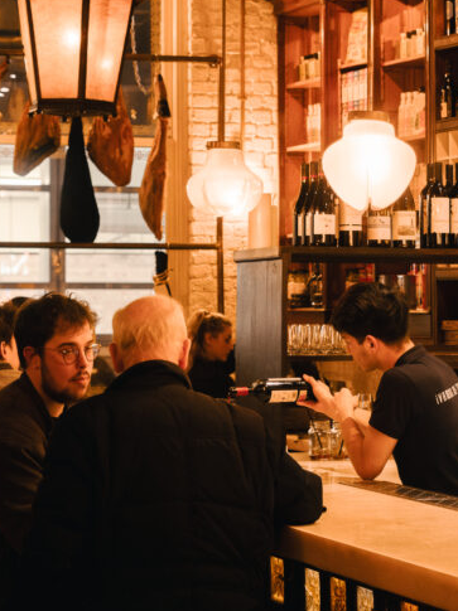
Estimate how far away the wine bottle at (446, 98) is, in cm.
814.1
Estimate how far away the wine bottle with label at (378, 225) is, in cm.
566.0
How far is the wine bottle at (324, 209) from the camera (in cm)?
589.5
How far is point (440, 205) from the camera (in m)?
5.88
